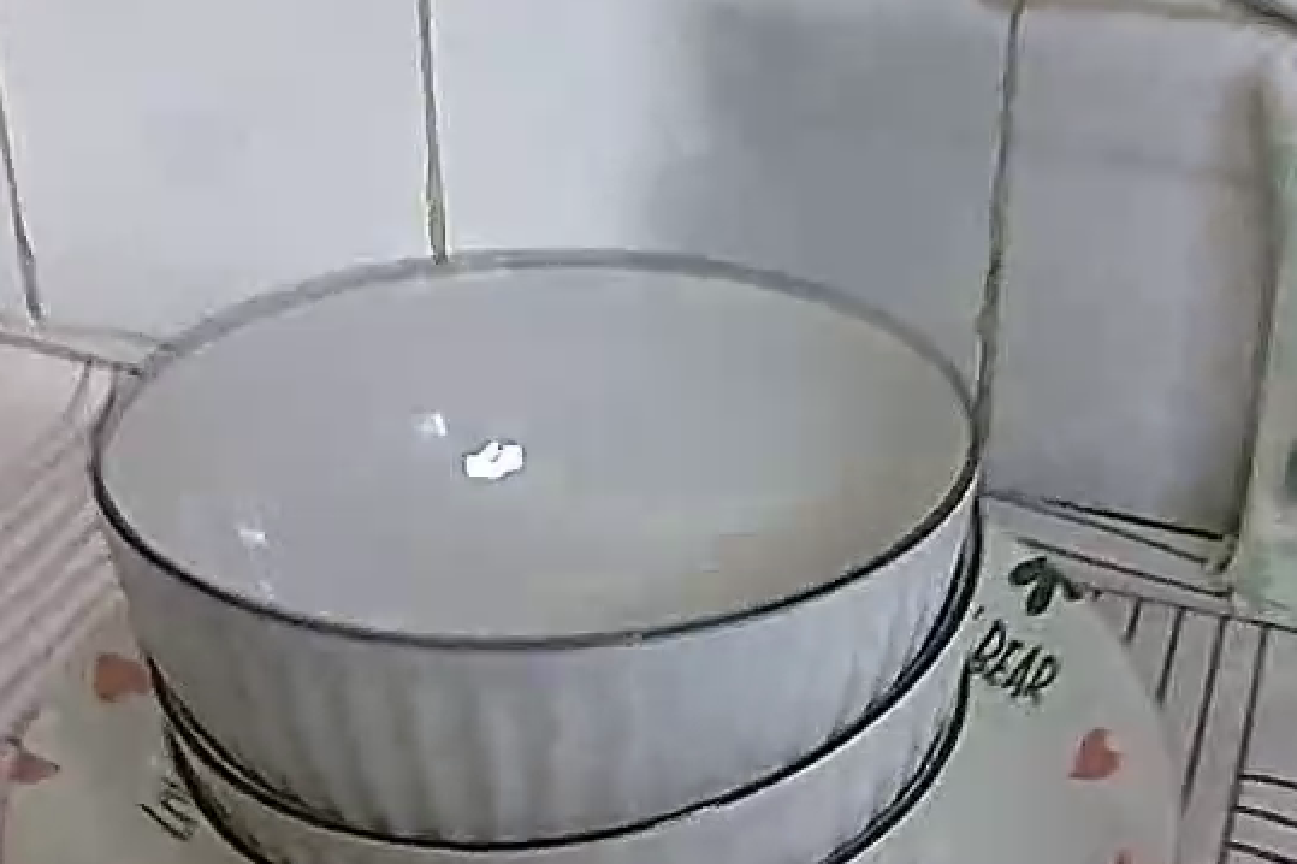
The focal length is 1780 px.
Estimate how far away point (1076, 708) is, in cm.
31.3
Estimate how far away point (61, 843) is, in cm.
27.7
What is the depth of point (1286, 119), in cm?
35.4
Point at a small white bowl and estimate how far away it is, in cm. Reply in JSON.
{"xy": [496, 540], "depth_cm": 26.4}
